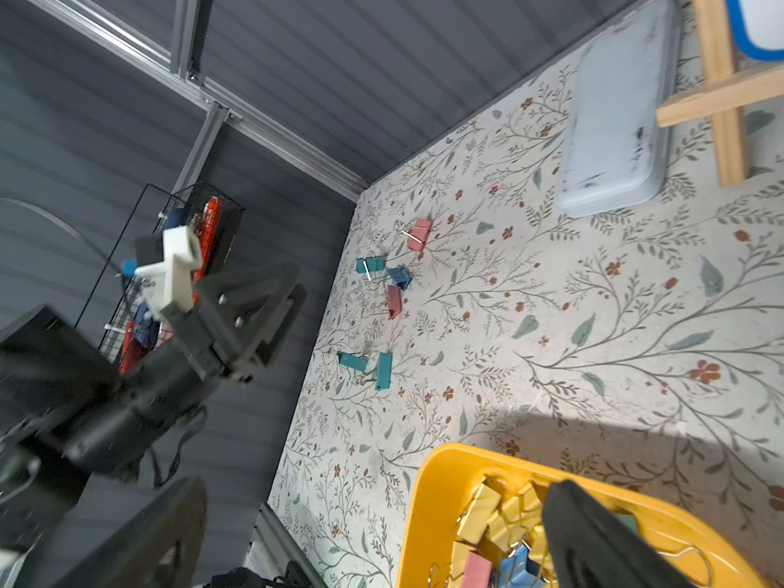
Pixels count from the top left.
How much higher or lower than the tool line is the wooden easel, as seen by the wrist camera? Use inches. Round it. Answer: up 4 inches
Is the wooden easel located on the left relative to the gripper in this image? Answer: no
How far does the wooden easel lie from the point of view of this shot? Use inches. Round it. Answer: ~9 inches
